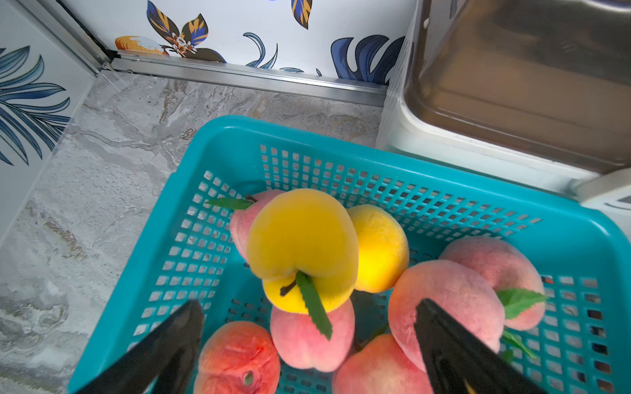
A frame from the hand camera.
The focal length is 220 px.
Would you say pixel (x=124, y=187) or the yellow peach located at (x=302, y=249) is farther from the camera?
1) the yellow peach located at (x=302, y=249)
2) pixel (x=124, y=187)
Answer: 2)
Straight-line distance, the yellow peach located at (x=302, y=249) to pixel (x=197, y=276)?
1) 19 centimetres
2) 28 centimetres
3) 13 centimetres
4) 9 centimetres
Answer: 3)
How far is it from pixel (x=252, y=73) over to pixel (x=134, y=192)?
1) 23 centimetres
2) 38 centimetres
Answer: 1)
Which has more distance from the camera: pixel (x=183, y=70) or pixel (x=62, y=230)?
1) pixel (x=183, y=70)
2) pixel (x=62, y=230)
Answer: 1)
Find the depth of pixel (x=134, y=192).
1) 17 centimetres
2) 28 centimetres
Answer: 2)
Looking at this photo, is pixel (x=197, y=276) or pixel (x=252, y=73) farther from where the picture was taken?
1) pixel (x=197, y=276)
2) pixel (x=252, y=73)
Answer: 2)
